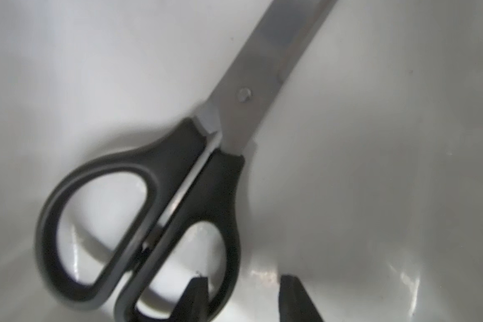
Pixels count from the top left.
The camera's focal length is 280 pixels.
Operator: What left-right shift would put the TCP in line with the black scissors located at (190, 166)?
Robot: 1.8cm left.
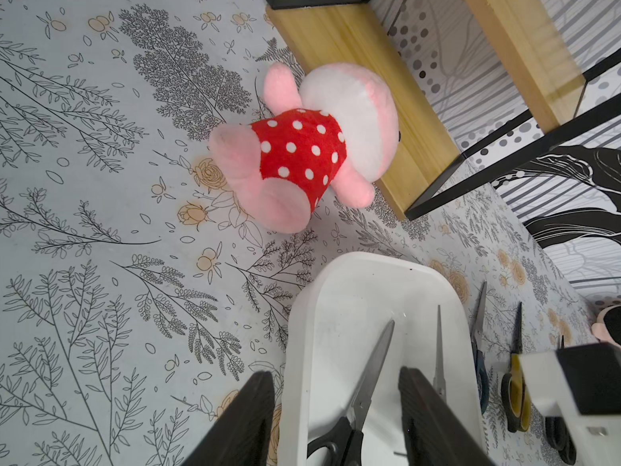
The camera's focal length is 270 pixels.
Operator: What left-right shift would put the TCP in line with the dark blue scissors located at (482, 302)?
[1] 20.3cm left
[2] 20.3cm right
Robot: 2
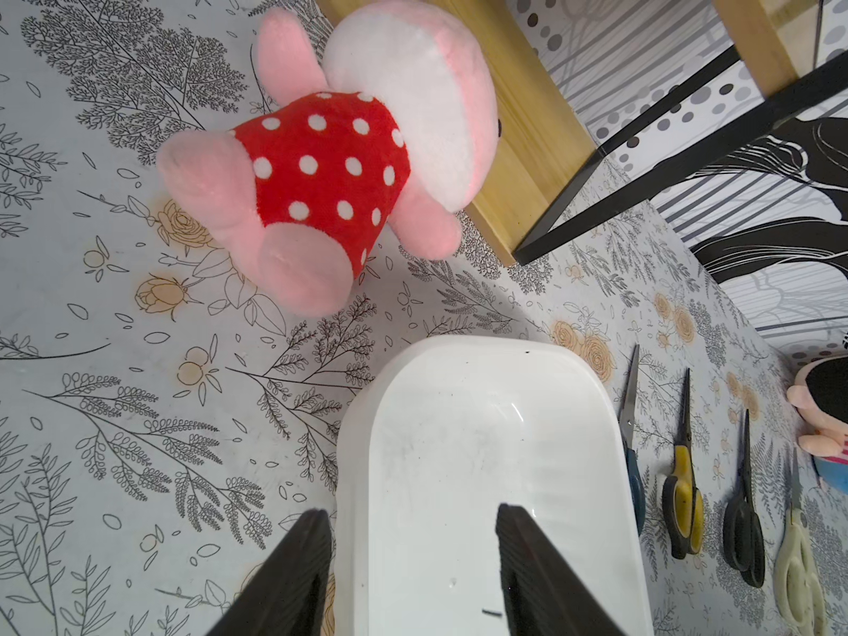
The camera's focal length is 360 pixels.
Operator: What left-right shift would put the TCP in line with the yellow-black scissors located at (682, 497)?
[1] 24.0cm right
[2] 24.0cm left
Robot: 1
